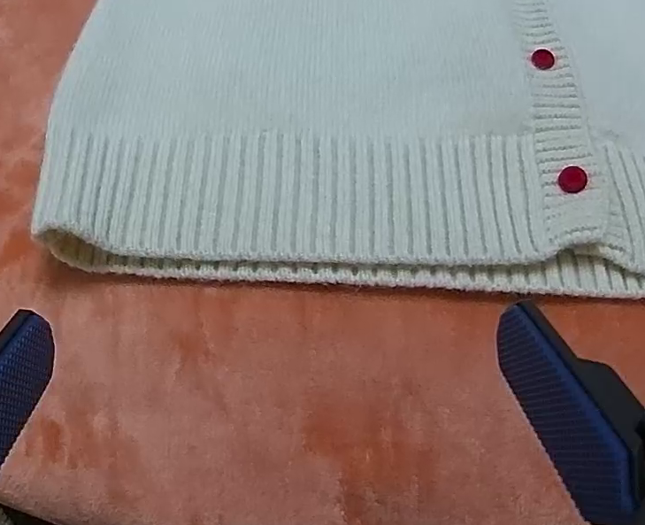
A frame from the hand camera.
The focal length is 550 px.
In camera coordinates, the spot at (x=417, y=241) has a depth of 20.1 centimetres.
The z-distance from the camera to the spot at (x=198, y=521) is 16.9 centimetres.
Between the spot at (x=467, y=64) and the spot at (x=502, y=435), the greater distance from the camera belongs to the spot at (x=467, y=64).
